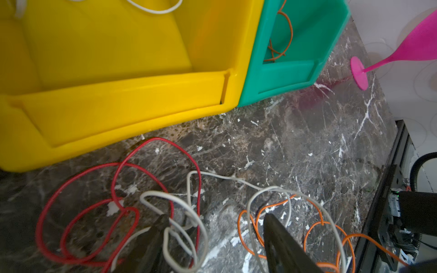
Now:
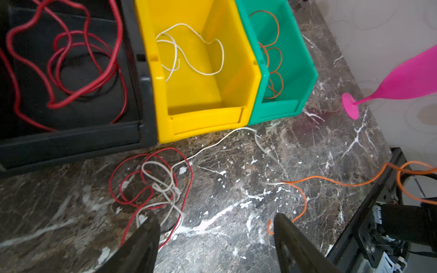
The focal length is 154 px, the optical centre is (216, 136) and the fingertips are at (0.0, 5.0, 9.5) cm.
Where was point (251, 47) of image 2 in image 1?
out of view
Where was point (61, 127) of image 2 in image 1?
out of view
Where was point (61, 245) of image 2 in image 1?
out of view
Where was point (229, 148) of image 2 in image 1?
[208, 148]
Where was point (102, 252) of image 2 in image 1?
out of view
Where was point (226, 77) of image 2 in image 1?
[195, 15]
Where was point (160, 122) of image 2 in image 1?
out of view
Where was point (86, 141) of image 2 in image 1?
out of view
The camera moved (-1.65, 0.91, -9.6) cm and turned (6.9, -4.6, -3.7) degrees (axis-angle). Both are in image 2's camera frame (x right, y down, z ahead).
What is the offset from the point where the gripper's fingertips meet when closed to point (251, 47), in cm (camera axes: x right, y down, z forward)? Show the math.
Same point in image 1: out of view, so can't triangulate
Estimated depth ~ 18.5 cm
Right of the camera ~ 4.2 cm
Down from the camera ~ -10.0 cm
Offset = (right, down, depth) - fingertips = (4.2, -10.0, 18.5) - (0.0, 5.0, 9.5) = (4.2, -15.0, 9.0) cm
If I closed now, would that point be between the fingertips? no
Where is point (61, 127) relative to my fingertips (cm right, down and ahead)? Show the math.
Same point in image 1: out of view, so can't triangulate
Estimated depth ~ 15.0 cm
Right of the camera = (x - centre x) * depth / focal length = (61 - 216) * 15.0 / 154 = -15.1 cm
Down from the camera = (y - centre y) * depth / focal length = (127 - 136) * 15.0 / 154 = -0.9 cm
Offset = (right, down, depth) - fingertips = (-15.1, -0.9, 15.0) - (0.0, 5.0, 9.5) = (-15.1, -5.9, 5.5) cm
If I closed now, would that point be between the fingertips? no
